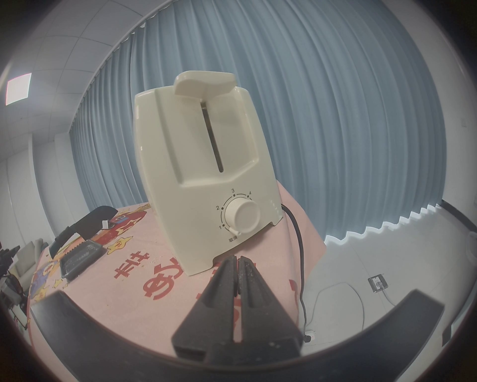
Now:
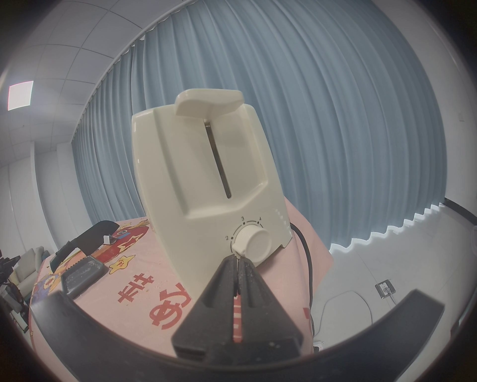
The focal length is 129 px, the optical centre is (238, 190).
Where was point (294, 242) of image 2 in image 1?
[284, 221]
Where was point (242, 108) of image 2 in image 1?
[236, 90]
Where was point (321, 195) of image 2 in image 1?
[318, 186]
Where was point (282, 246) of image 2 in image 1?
[272, 224]
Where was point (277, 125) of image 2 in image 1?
[276, 115]
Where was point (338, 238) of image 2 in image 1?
[333, 230]
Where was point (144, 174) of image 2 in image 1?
[144, 145]
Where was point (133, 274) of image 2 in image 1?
[130, 253]
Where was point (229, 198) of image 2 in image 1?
[221, 172]
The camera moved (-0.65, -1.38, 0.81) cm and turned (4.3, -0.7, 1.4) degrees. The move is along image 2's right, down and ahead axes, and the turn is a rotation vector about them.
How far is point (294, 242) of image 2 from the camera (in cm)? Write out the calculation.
In image 1: (284, 221)
Lens distortion: too large to triangulate
Estimated depth ~ 14.5 cm
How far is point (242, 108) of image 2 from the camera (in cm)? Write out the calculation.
In image 1: (236, 90)
Lens distortion: too large to triangulate
Estimated depth ~ 11.0 cm
